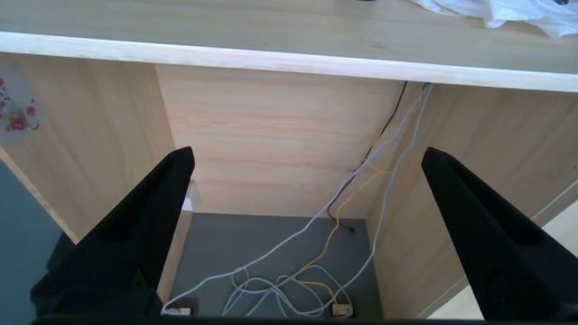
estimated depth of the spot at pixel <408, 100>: 87.1 cm
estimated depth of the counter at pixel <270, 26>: 30.3 cm
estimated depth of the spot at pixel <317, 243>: 123.2 cm
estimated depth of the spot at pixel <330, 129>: 97.6 cm
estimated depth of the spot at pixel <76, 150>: 51.5 cm
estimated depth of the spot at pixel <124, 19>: 28.5 cm
